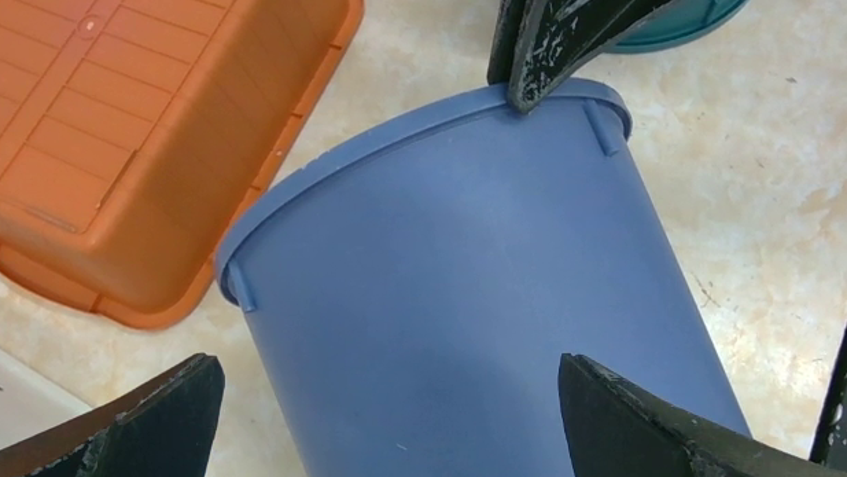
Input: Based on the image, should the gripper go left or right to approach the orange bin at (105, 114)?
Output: left
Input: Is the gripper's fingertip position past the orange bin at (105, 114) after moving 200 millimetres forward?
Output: no
